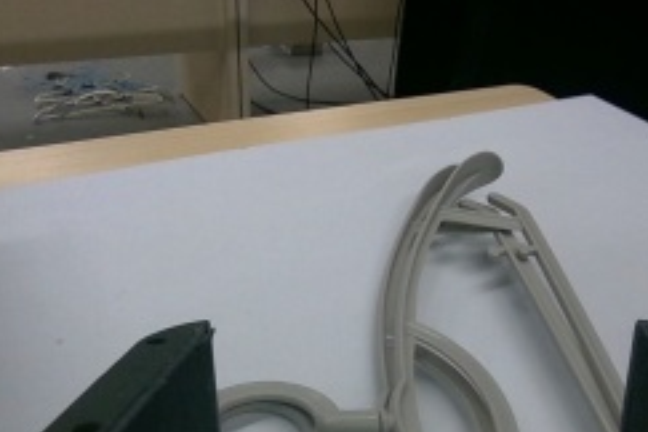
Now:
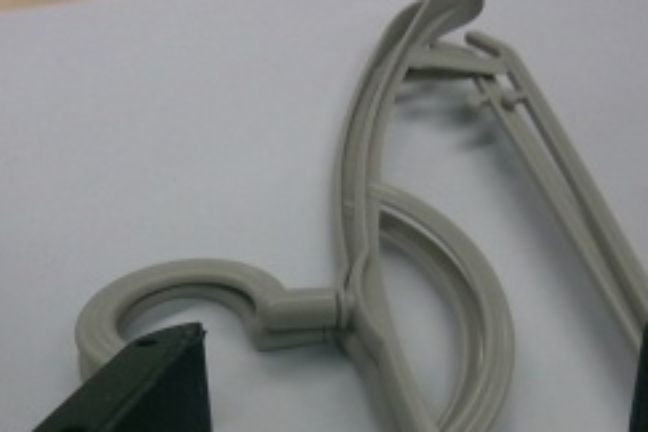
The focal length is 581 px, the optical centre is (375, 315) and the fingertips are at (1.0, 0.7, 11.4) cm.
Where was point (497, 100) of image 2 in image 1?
[512, 251]
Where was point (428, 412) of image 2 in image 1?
out of view
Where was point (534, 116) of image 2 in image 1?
[543, 266]
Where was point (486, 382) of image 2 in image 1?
out of view
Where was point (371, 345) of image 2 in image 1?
out of view
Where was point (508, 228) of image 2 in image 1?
[520, 359]
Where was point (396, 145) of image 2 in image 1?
[428, 286]
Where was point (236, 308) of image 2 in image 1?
[297, 422]
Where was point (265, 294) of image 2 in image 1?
[322, 413]
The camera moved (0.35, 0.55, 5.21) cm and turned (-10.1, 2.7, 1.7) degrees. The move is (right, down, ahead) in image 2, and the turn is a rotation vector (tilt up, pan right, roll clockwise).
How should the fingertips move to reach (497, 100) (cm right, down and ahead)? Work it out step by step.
Same point in image 1: (512, 251)
Lens distortion: small
With the camera's turn undone = (512, 251) rotated by (10.1, -2.7, -1.7) degrees = (484, 142)
Parallax in y = 142 - 100 = 42 px
Pixels from centre = 142 - 315 = -173 px
Depth = (focal length × move down - pixels from centre × move ahead) / parallax = (581 × 0.55 - (-173) × 5.21) / 42 = (319.55 - (-901.33)) / 42 = 1220.88 / 42 = 29.1 cm
Right of the camera = (x - centre x) × depth / focal length = (497 - 375) × 29.1 / 581 = 6.1 cm
Down from the camera = (y - centre y) × depth / focal length = (100 - 315) × 29.1 / 581 = -10.8 cm
Offset = (right, down, depth) - fingertips = (6.1, -10.8, 29.1) - (1.0, 0.7, 11.4) = (5.1, -11.5, 17.7) cm
Between the fingers? no
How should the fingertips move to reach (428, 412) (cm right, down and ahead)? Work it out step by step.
Same point in image 1: out of view, so can't triangulate
Depth by eye ≈ 18.5 cm
Right of the camera = (x - centre x) × depth / focal length = (428 - 375) × 18.5 / 581 = 1.7 cm
Down from the camera = (y - centre y) × depth / focal length = (412 - 315) × 18.5 / 581 = 3.1 cm
Offset = (right, down, depth) - fingertips = (1.7, 3.1, 18.5) - (1.0, 0.7, 11.4) = (0.7, 2.4, 7.1) cm
Between the fingers? no
